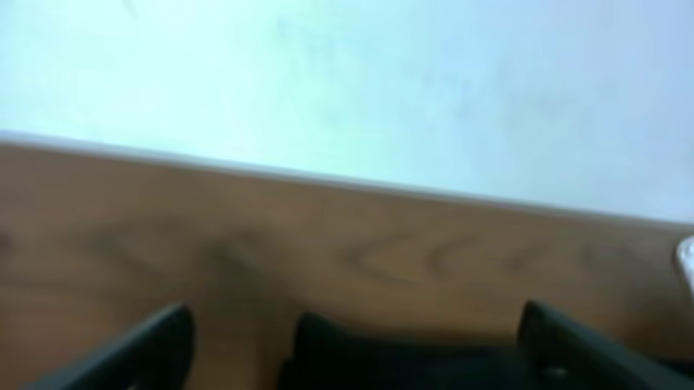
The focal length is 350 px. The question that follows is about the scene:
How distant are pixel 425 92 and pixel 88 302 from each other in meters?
0.322

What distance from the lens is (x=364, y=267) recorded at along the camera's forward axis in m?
0.327

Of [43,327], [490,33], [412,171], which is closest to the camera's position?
[43,327]

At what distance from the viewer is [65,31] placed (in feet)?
0.826

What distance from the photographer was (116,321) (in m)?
0.226

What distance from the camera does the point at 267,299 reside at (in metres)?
0.272

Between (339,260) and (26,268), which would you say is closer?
(26,268)

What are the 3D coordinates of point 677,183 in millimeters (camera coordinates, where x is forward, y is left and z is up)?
(544, -511, 19)

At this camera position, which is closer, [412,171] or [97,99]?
[97,99]

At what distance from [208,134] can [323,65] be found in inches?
5.00

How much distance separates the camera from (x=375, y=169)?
40.4cm

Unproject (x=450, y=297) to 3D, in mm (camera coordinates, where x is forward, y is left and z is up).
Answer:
(337, -96, -97)

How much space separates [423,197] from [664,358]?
31.1 cm

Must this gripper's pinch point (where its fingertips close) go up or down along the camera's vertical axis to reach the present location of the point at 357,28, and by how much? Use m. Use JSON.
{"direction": "up", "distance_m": 0.172}

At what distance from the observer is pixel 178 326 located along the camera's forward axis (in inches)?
3.46

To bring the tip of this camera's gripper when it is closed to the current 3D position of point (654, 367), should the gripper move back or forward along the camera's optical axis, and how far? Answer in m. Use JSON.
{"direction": "back", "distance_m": 0.035}

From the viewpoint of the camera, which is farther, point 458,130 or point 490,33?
point 458,130

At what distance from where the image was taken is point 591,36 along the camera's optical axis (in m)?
0.338

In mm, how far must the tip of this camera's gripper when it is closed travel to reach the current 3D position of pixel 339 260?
228

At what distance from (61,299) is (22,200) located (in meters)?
0.092

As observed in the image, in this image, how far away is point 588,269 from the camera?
1.471 ft

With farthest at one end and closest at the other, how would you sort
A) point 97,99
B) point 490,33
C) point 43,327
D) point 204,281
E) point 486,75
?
point 486,75, point 490,33, point 97,99, point 204,281, point 43,327

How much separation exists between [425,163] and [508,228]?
0.474ft

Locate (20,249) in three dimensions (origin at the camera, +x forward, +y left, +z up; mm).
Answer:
(235, 223, -36)

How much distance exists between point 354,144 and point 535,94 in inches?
7.89

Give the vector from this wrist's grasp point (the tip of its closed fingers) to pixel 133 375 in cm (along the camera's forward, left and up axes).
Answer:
(-2.4, 4.3, -0.3)

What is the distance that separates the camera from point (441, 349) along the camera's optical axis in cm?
29.4
